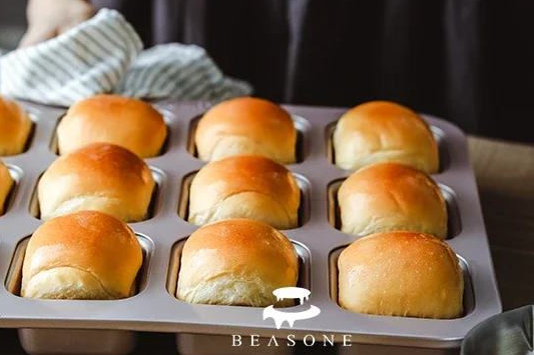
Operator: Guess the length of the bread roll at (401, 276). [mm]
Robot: 66
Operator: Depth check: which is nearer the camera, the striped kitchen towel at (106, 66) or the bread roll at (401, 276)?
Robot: bread roll
